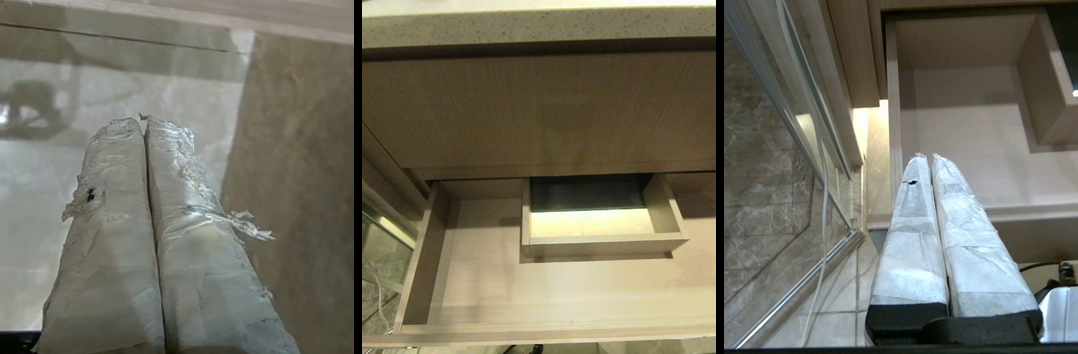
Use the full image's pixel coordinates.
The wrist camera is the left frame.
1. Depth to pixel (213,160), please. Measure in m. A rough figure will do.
It's about 0.75 m away.
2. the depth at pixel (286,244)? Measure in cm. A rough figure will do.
Its depth is about 60 cm.
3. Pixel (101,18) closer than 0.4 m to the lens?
no
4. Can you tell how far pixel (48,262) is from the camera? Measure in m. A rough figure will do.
The depth is 0.73 m.
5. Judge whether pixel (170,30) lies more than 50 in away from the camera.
no
